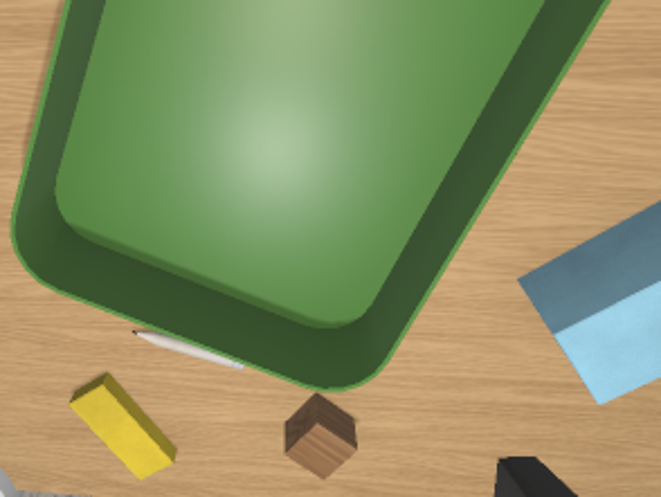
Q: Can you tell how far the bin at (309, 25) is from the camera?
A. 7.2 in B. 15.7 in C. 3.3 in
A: B
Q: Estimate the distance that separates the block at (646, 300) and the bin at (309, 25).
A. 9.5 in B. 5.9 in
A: A
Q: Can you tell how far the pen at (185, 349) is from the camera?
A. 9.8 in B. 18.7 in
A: B
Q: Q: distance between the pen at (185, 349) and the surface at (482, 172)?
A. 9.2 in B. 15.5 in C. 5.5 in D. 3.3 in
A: A
